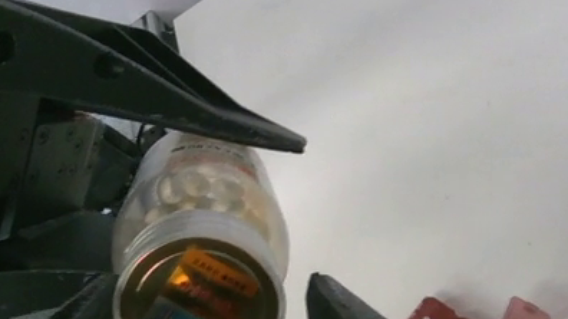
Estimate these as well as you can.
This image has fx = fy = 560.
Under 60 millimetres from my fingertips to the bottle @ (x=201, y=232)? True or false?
True.
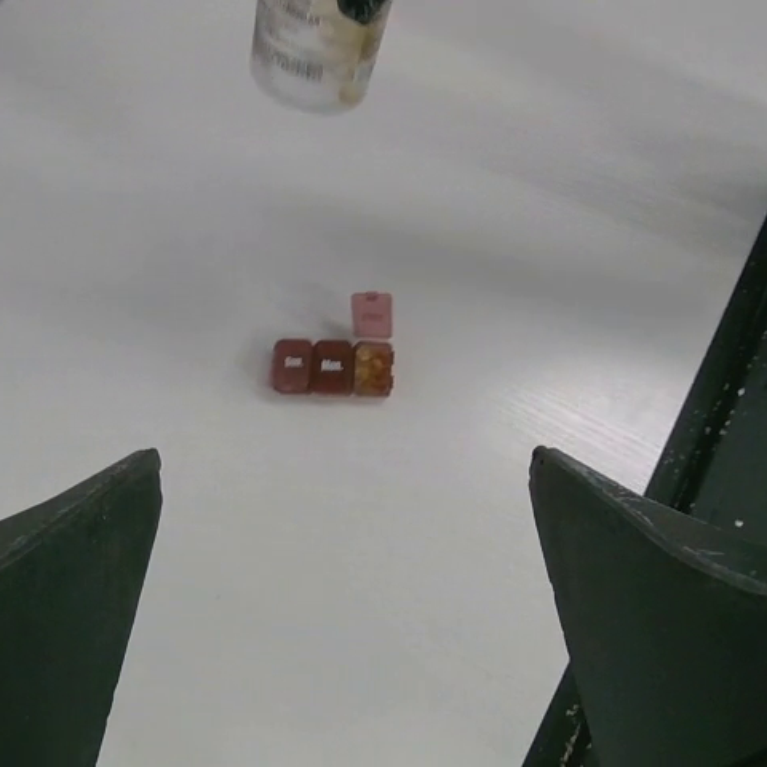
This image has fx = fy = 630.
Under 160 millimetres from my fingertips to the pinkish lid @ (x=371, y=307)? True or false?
False.
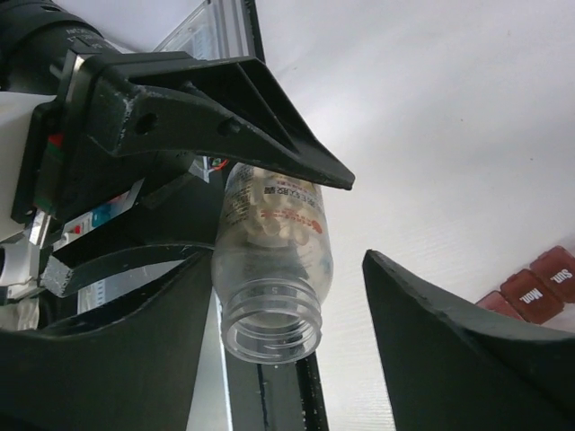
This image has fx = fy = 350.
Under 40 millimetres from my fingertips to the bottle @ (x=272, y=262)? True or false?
True.
